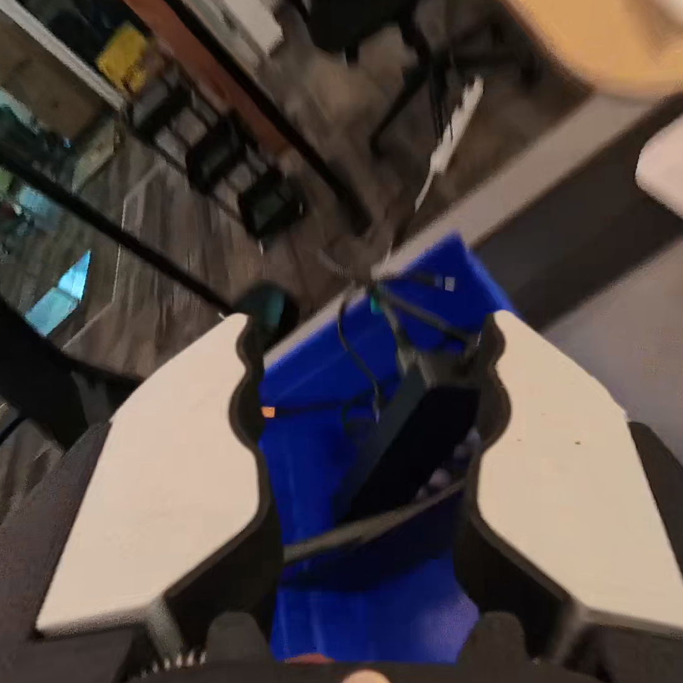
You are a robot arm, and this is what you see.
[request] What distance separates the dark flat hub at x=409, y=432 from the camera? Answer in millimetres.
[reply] 257 millimetres
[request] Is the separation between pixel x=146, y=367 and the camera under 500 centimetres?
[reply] yes
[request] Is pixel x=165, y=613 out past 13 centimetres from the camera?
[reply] no
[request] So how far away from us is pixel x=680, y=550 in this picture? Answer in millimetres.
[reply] 64 millimetres
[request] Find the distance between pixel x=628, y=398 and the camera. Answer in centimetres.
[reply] 30.1 centimetres
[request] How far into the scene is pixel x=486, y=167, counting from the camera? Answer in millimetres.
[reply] 1624 millimetres
